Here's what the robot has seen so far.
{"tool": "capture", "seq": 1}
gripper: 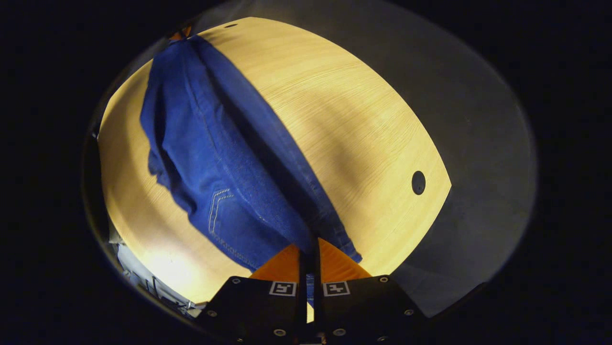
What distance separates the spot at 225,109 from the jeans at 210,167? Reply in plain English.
The direct distance between the spot at 225,109 and the jeans at 210,167 works out to 9.0 centimeters.
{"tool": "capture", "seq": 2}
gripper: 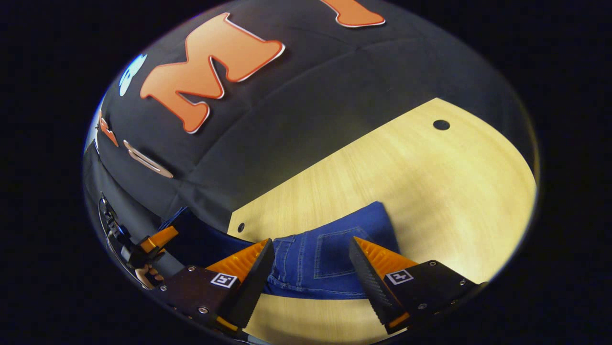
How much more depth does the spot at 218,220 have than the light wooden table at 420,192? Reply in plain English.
The spot at 218,220 sits deeper in the scene than the light wooden table at 420,192, by 48.4 centimeters.
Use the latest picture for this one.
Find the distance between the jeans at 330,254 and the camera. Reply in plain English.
The jeans at 330,254 have a depth from the camera of 24.2 centimeters.
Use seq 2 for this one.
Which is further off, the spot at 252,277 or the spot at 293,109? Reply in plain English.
In terms of distance to the camera, between the spot at 252,277 and the spot at 293,109 the larger belongs to the spot at 293,109.
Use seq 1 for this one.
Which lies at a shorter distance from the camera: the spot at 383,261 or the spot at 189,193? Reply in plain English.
Of the spot at 383,261 and the spot at 189,193, the camera is closer to the spot at 189,193.
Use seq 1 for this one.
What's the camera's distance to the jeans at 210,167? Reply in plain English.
The distance between the lens and the jeans at 210,167 is 15.7 centimeters.
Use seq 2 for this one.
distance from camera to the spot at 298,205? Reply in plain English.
Looking through the camera, the spot at 298,205 is about 47.1 centimeters away.
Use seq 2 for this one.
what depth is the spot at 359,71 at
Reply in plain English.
As far as I can tell, the spot at 359,71 is 28.0 centimeters from the camera.
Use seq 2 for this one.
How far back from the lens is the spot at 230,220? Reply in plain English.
The camera sees the spot at 230,220 at a depth of 75.4 centimeters.
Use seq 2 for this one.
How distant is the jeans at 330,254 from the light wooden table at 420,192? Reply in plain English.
The vector from the light wooden table at 420,192 to the jeans at 330,254 has a length of 22.7 centimeters.
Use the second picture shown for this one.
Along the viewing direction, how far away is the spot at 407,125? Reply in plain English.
The image puts the spot at 407,125 at a depth of 37.3 centimeters.
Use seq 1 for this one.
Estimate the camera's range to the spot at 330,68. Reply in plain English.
The estimated depth of the spot at 330,68 from the camera is 22.5 centimeters.
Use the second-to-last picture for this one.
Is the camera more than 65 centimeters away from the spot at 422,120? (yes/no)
no
